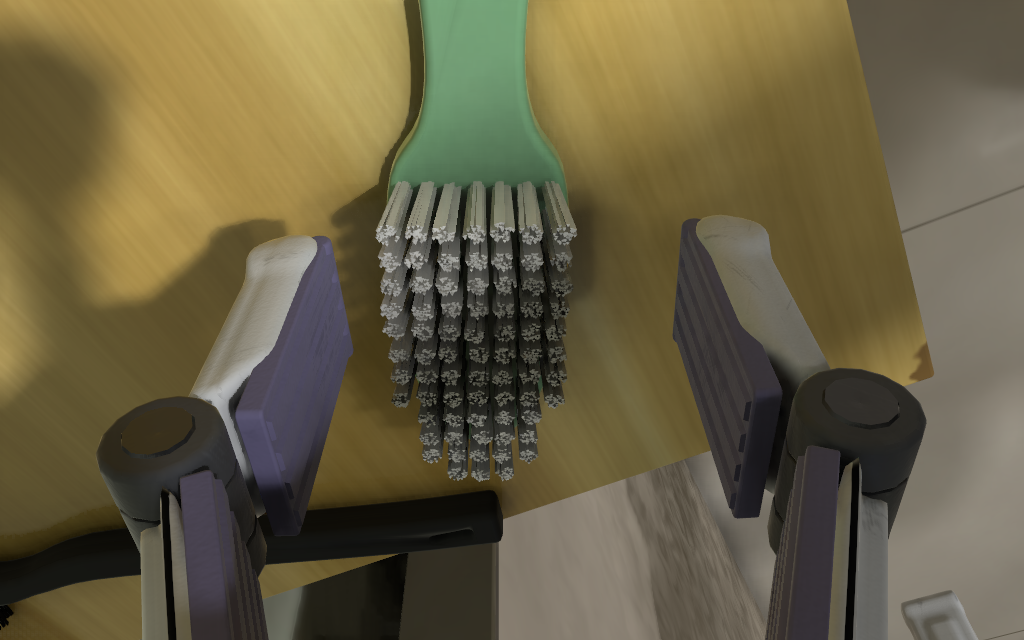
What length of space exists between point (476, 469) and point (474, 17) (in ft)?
0.30

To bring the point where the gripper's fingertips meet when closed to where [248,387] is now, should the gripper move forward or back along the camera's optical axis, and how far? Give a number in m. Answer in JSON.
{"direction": "back", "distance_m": 0.028}

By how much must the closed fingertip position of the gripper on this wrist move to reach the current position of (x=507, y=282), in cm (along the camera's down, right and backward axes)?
(-0.8, 0.0, -1.2)

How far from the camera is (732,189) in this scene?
6.59 inches

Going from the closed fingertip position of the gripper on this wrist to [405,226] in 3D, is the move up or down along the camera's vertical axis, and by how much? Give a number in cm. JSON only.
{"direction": "up", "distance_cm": 1.8}

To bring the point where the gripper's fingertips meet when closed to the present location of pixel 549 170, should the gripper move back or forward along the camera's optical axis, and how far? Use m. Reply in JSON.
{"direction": "forward", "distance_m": 0.019}

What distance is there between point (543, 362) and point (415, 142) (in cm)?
4.9

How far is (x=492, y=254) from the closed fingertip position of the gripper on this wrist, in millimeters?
17

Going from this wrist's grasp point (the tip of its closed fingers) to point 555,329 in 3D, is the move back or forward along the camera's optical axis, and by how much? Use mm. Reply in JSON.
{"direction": "forward", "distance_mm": 18}

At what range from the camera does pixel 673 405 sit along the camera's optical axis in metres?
0.20

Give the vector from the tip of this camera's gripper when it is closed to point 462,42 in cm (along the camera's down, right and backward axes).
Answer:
(-4.8, -0.8, -0.5)

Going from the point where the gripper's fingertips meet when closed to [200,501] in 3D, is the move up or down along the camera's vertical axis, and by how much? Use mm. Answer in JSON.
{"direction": "down", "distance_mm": 19}

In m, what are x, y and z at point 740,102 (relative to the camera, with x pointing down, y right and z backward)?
(-0.041, 0.043, -0.157)

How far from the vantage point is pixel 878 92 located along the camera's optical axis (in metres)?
0.78

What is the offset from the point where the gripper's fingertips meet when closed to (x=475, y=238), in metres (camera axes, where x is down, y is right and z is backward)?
(-0.015, -0.006, -0.007)

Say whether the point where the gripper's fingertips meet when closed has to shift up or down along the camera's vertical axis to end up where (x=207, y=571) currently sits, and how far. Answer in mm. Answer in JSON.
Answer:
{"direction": "down", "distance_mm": 25}

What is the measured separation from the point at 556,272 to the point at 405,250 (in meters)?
0.03

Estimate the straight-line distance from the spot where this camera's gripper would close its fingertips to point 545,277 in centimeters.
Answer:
2.8

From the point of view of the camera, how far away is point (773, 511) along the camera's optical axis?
0.366ft

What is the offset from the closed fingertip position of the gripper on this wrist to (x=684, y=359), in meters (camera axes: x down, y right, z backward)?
(0.006, 0.030, -0.005)
